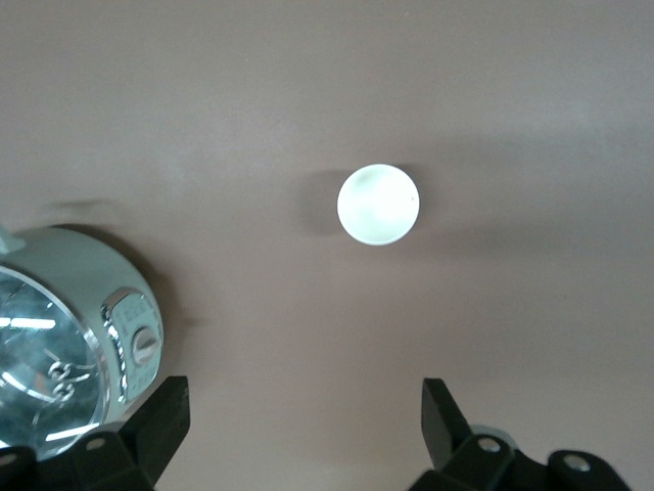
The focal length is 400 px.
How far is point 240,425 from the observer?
1.752 ft

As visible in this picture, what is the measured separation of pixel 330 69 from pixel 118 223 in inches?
12.15

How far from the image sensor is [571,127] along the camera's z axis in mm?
432

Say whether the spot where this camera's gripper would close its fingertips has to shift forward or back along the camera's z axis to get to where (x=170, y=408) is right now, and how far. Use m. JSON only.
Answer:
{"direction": "back", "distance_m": 0.030}

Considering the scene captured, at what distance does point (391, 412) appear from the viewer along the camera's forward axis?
1.706ft

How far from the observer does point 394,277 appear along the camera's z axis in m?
0.478

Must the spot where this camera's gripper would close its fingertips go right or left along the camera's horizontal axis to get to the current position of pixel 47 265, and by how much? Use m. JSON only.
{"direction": "left", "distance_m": 0.259}

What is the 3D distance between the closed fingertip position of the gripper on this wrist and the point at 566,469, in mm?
98

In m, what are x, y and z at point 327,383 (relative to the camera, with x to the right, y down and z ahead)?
(-0.004, 0.173, 0.514)

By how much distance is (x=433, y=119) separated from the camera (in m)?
0.435

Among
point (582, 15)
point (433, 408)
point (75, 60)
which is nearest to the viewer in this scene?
point (433, 408)

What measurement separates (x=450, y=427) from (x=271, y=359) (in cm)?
41.9

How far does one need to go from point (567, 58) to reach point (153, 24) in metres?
0.445

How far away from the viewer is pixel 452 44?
0.417m

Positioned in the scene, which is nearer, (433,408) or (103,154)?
(433,408)

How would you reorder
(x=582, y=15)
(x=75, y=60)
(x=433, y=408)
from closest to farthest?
1. (x=433, y=408)
2. (x=582, y=15)
3. (x=75, y=60)

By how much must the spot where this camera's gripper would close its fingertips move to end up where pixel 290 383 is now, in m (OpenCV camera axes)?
(-0.041, 0.111, 0.352)

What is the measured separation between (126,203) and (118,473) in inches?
17.37

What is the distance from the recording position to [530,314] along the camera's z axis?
18.99 inches

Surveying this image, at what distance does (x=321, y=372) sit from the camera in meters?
0.511

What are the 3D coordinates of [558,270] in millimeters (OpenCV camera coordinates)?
(272, 25, 469)

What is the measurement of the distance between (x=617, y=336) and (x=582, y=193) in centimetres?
18.7

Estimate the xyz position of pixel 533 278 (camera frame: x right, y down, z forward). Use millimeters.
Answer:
(244, 35, 472)

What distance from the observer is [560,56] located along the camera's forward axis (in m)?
0.416

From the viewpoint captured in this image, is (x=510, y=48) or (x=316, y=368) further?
(x=316, y=368)

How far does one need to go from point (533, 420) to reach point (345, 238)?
1.137 ft

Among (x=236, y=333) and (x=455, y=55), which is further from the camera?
(x=236, y=333)
